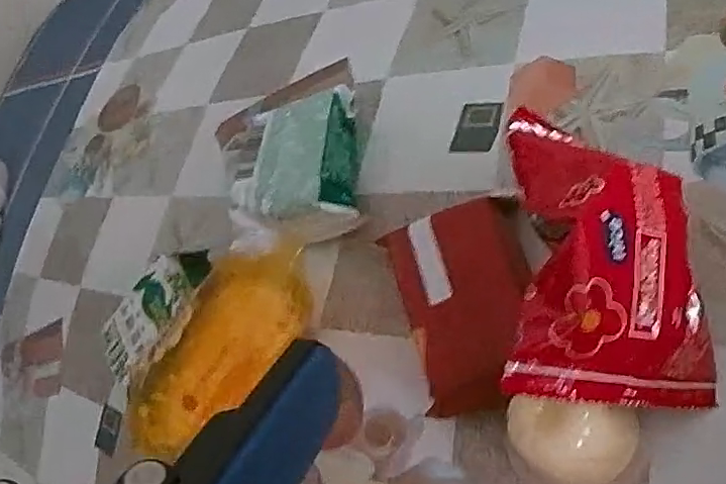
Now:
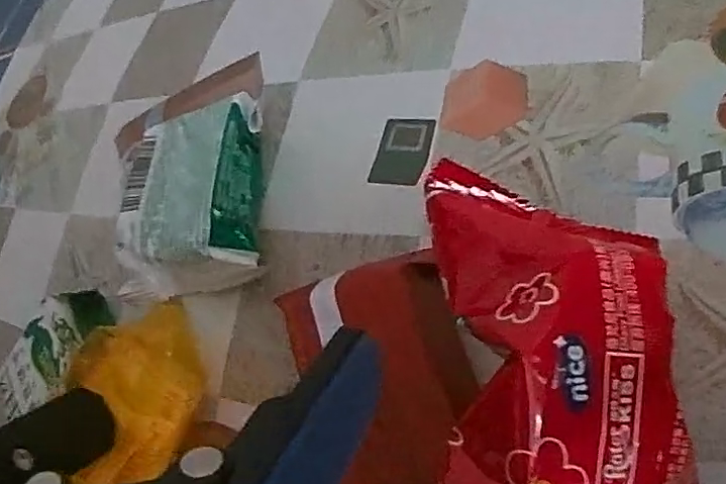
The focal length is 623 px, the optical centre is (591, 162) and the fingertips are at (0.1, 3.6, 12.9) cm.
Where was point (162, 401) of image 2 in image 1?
[272, 325]
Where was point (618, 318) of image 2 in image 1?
[646, 206]
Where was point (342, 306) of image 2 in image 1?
[437, 232]
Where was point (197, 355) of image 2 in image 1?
[303, 290]
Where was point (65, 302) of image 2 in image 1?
[176, 259]
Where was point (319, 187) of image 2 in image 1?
[408, 158]
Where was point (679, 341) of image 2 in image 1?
[695, 247]
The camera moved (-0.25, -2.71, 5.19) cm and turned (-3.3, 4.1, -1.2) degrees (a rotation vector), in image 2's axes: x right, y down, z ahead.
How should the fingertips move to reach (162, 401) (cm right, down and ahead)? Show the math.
Match in image 1: (272, 325)
Lens distortion: too large to triangulate
Depth by eye: about 13.5 cm
Right of the camera: about -12.1 cm
Down from the camera: about 6.7 cm
Offset = (right, down, depth) - fingertips = (-12.1, 6.7, 13.5) - (0.1, 3.6, 12.9) = (-12.2, 3.1, 0.6) cm
Is that point where the fingertips would close? no
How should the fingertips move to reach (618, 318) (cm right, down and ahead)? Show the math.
Match in image 1: (646, 206)
Lens distortion: small
Without the rotation = (646, 206) rotated by (3.3, -4.1, 1.2) degrees = (601, 171)
Disparity in y = 171 - 318 = -147 px
Pixels from centre = 171 - 162 = 9 px
Depth = (focal length * move down - pixels from centre * move ahead) / disparity = (623 * (-2.71) - 9 * 5.19) / (-147) = (-1688.33 - 46.71) / (-147) = -1735.04 / (-147) = 11.8 cm
Right of the camera = (x - centre x) * depth / focal length = (618 - 591) * 11.8 / 623 = 0.5 cm
Down from the camera = (y - centre y) * depth / focal length = (318 - 162) * 11.8 / 623 = 3.0 cm
Offset = (right, down, depth) - fingertips = (0.5, 3.0, 11.8) - (0.1, 3.6, 12.9) = (0.4, -0.6, -1.1) cm
Is that point where the fingertips would close? yes
